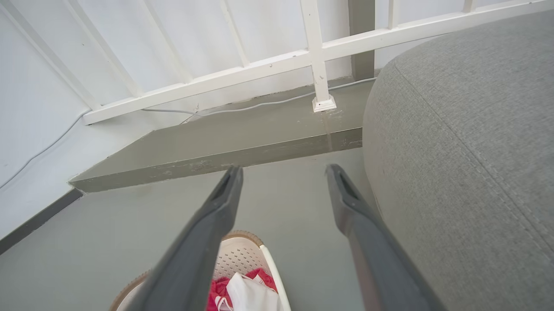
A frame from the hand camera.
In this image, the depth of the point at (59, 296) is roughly 0.523 meters.
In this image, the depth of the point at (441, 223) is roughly 0.168 meters.
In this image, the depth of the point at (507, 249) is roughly 0.120 meters.
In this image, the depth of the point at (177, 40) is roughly 0.784 meters.
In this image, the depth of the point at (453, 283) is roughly 0.152 meters.
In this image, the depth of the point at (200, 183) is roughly 0.687 meters.
